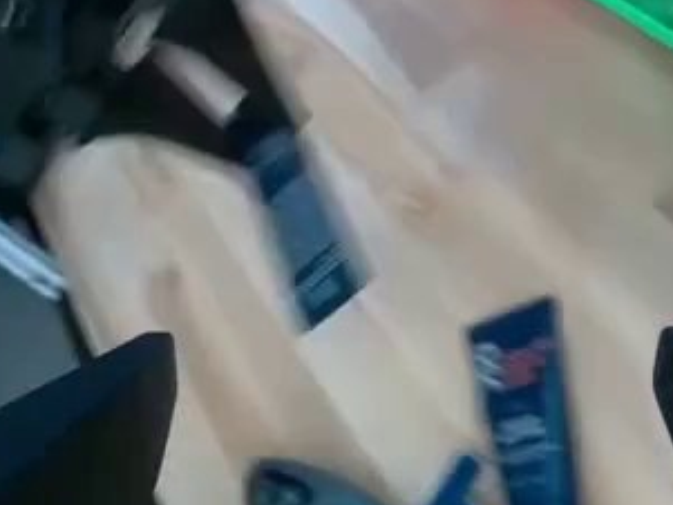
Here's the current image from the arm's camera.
Operator: Tell me how far into the scene the blue tube near 522,416 sits, measured from the camera. A rough figure will do.
Robot: 30 cm.
Operator: Tell me the distance from the camera to pixel 535,83. A rough figure will do.
Robot: 34 cm.
Operator: Give the depth of pixel 110,298 relative to the camera. A rough figure will do.
Robot: 53 cm.
